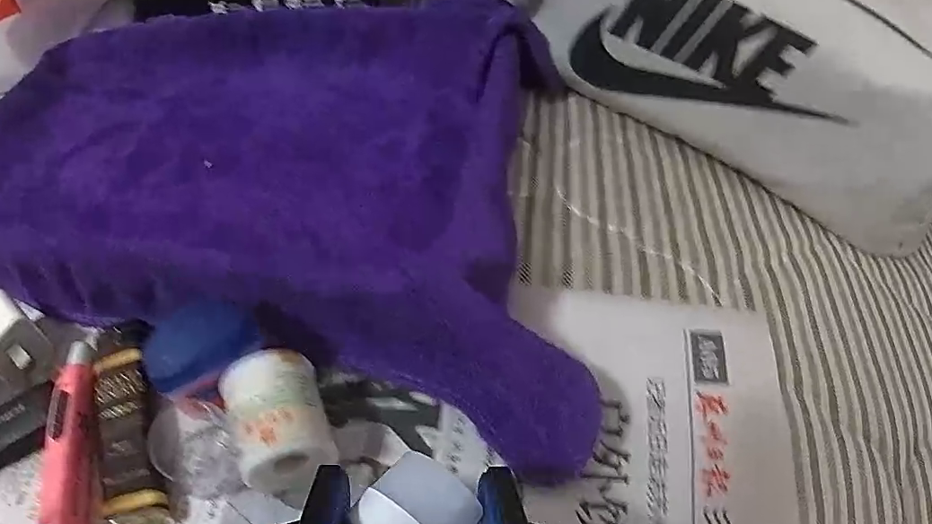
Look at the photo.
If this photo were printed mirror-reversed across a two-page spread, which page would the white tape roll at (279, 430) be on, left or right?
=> right
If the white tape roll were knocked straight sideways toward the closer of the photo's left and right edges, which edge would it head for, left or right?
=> left
